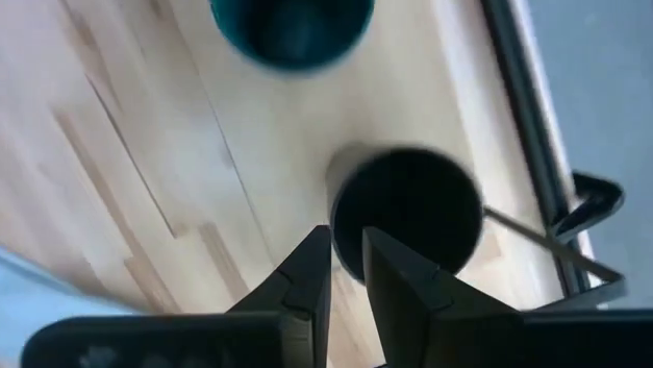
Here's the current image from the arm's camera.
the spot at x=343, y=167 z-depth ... 28.8 centimeters
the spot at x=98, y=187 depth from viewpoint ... 32.3 centimeters
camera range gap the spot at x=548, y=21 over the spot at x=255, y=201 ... 85.2 centimeters
